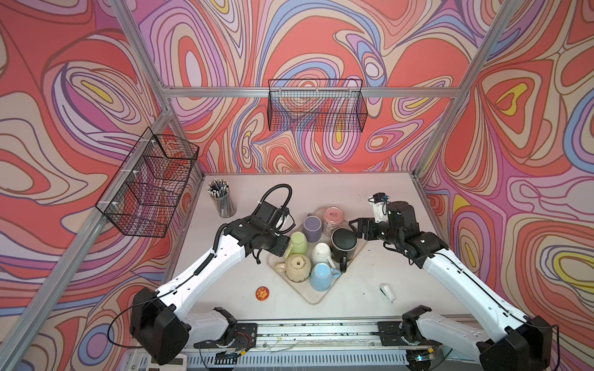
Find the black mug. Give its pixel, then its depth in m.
(343, 247), 0.826 m
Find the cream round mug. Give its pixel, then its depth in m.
(297, 267), 0.805 m
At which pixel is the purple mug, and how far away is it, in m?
(312, 225), 0.929 m
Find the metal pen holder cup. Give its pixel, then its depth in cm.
(225, 206), 100.8 cm
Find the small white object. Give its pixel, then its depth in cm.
(385, 288), 81.9 cm
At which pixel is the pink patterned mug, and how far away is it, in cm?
(333, 216), 91.9 cm
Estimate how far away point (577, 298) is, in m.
0.547
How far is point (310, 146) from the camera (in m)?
1.146
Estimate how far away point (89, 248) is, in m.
0.569
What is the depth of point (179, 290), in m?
0.424
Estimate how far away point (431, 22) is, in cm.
75.9
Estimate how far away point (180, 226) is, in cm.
107.1
